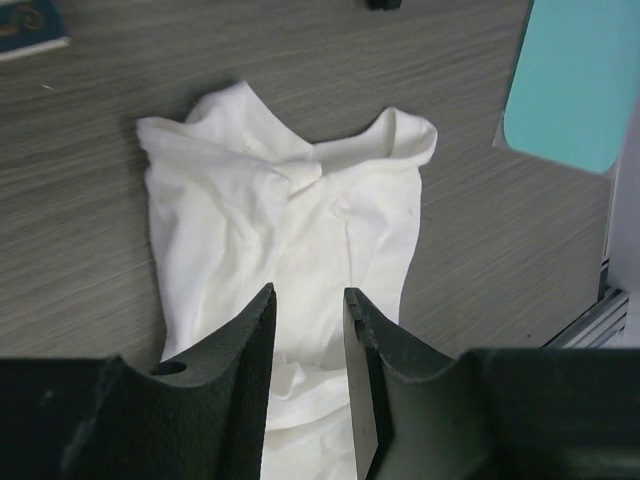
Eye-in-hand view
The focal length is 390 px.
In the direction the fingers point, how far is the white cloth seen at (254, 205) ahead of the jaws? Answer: Still 8.0 cm.
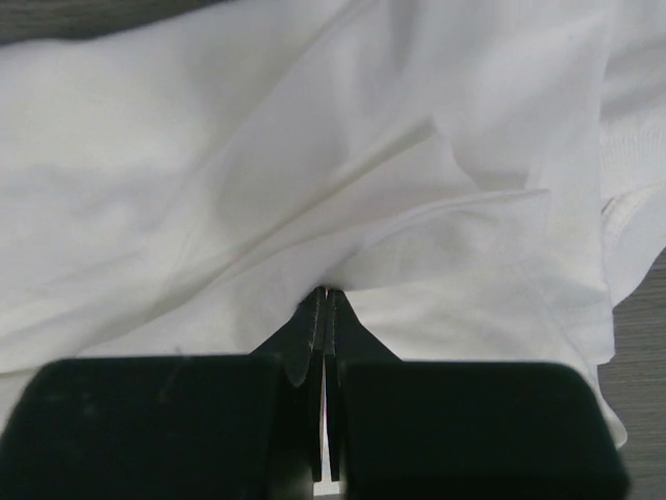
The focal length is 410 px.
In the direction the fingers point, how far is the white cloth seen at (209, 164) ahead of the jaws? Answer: Still 2.7 cm.
